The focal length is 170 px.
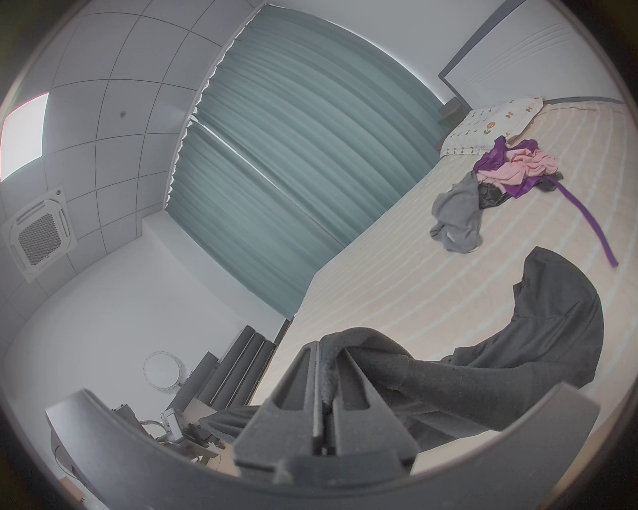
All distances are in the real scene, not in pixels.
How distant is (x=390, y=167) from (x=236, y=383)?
290.2cm

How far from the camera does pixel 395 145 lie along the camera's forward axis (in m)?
1.308

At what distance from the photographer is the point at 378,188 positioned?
1.523 m

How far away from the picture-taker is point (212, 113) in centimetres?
144.3

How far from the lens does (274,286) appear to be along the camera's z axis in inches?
96.87

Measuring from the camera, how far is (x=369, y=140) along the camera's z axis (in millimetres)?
1337

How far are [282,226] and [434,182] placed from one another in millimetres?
1560

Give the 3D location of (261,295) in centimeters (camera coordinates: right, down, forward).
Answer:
(-90.5, 63.1, 261.5)

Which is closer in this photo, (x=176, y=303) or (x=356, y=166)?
(x=356, y=166)

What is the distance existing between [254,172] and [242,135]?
44.1 centimetres

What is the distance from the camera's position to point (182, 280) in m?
2.192

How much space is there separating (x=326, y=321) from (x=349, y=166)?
1366 millimetres

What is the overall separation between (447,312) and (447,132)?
1700 millimetres

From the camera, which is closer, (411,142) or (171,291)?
(411,142)

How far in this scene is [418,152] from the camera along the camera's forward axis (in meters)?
1.282

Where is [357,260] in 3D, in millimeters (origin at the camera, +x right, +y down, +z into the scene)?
(240, 33, 1040)

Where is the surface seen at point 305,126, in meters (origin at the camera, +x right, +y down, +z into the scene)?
(-0.122, -1.215, 1.386)

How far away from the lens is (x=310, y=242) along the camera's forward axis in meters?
1.972

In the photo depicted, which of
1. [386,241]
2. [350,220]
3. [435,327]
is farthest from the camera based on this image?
[350,220]

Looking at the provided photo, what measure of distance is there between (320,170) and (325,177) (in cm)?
8.7

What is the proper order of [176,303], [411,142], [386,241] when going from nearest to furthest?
[386,241] < [411,142] < [176,303]

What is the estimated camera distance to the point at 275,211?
1886 millimetres

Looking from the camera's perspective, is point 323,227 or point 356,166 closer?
point 356,166
